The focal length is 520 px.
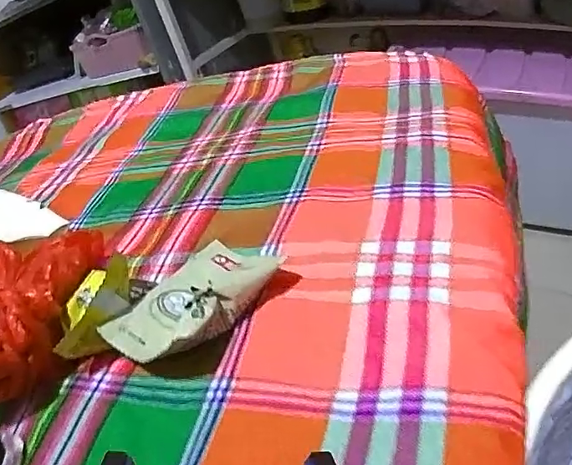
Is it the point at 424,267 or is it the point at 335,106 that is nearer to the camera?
the point at 424,267

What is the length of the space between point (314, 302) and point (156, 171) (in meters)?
0.206

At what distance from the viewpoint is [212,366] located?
20.7 centimetres

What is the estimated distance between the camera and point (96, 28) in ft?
3.622

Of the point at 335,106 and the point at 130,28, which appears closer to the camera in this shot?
the point at 335,106

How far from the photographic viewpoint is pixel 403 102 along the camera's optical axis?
0.378m

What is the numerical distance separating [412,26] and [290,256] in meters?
1.037

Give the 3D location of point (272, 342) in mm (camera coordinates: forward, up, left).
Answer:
(211, -46, 6)

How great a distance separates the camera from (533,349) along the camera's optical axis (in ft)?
2.566

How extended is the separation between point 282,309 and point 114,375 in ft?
0.267

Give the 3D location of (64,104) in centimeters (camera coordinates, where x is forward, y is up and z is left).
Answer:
(134.1, 38.9, 60.7)

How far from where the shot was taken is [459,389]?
0.564ft

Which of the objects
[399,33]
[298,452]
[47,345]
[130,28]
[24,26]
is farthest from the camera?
[24,26]

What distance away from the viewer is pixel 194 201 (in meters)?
0.327

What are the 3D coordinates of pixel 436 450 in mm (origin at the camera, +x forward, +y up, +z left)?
(154, -69, -52)

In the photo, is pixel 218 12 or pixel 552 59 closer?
pixel 552 59

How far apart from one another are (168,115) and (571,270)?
0.811 meters

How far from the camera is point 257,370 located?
200 mm

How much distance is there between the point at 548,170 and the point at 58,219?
34.93 inches

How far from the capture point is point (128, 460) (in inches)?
4.08

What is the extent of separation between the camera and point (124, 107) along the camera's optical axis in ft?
1.717

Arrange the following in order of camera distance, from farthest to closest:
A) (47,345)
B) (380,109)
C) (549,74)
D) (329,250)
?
(549,74) > (380,109) > (329,250) > (47,345)

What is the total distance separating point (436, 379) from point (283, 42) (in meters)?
1.269
